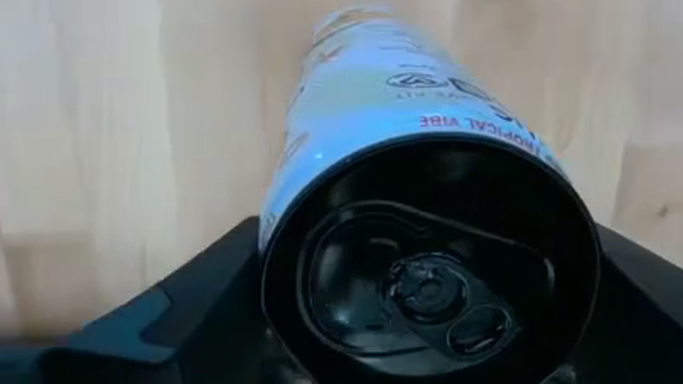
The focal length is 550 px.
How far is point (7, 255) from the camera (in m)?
0.288
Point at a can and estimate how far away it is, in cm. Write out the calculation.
Pixel: (430, 250)
Edges: (292, 354), (512, 116)
Span in the image = sqrt((512 - 292)**2 + (354 - 116)**2) = 324 px
True span ~ 5.1 cm
Distance = focal length * true span / span in the image = 550 * 5.1 / 324 = 8.7 cm
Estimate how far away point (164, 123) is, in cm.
27.2
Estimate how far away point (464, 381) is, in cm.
8.6
